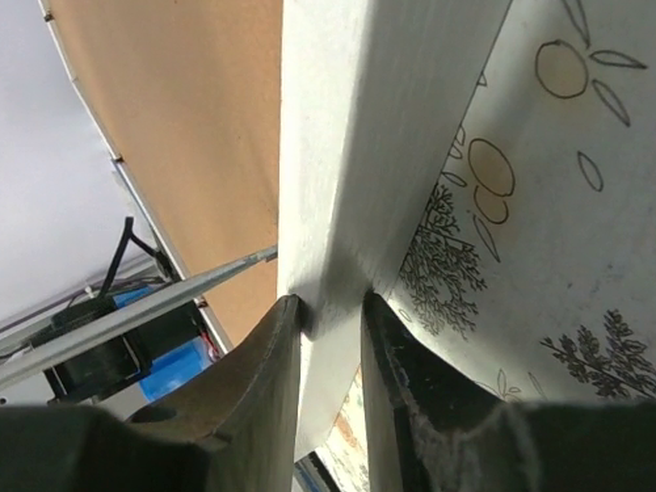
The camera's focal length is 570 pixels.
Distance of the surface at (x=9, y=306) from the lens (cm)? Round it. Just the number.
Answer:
84
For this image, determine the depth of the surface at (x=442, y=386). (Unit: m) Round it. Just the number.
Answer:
0.08
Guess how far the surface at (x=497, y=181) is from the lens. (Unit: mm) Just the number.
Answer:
96
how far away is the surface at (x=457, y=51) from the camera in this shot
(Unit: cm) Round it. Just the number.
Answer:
8
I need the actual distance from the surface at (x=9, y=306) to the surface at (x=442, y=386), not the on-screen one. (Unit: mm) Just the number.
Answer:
897
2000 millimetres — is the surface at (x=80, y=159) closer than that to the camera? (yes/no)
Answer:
Yes
